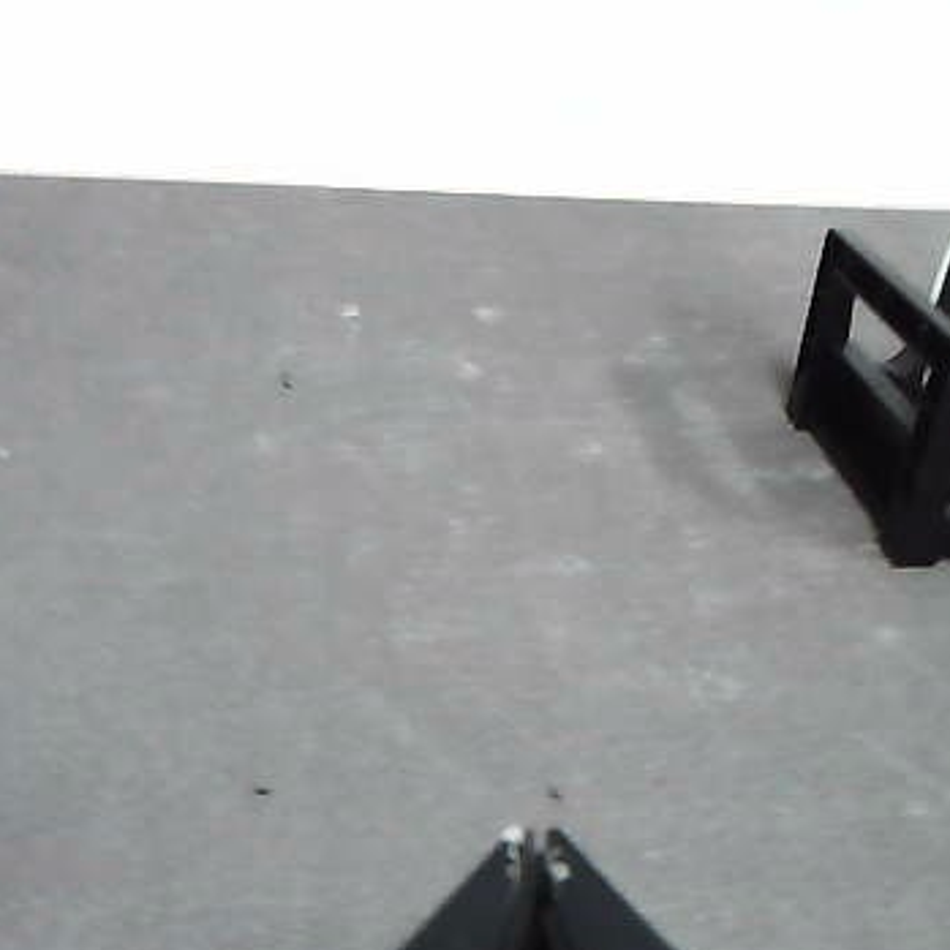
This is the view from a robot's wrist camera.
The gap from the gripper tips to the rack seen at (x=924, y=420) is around 316 mm.
